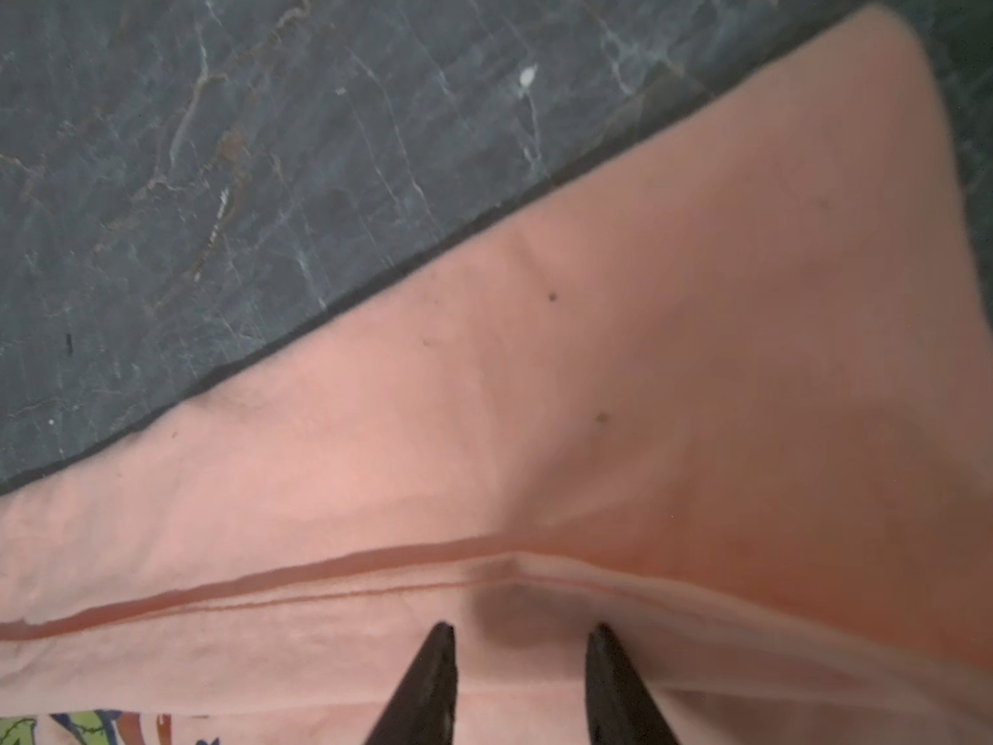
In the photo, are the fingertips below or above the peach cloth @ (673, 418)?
below
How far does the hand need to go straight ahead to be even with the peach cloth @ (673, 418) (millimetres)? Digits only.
16
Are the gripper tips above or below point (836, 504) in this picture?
below
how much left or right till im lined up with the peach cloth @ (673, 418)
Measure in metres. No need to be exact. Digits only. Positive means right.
0.03
